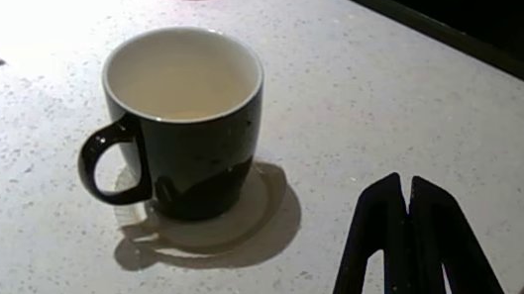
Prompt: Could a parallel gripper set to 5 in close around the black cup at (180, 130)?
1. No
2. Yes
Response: 2

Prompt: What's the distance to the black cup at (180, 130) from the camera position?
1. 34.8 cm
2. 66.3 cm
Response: 1

